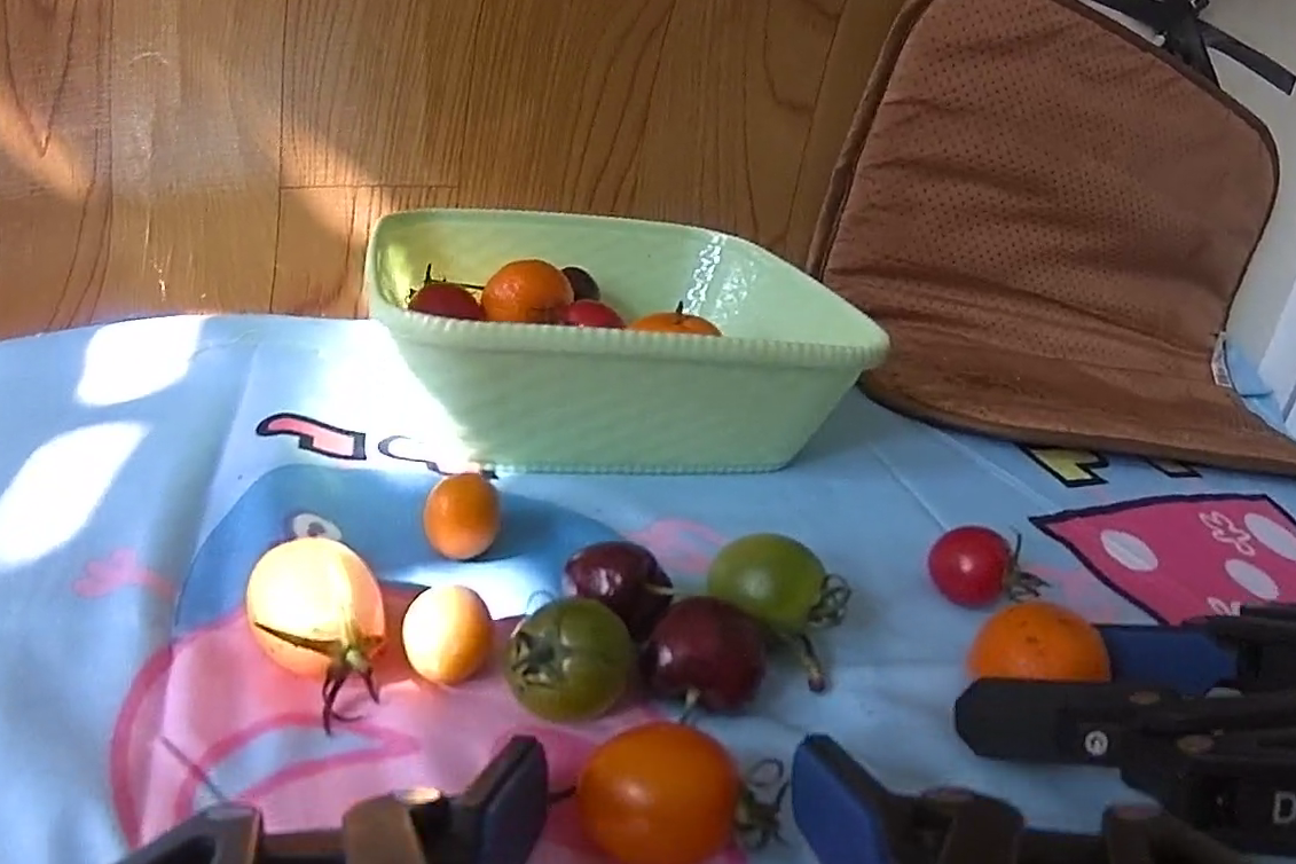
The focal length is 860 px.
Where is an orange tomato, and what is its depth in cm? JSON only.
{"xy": [657, 794], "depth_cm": 14.8}
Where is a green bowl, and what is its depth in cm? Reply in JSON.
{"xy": [662, 414], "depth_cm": 26.3}
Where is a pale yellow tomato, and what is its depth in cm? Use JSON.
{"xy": [316, 605], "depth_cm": 16.8}
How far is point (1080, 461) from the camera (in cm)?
37.6
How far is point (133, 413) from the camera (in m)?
0.253
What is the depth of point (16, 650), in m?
0.160
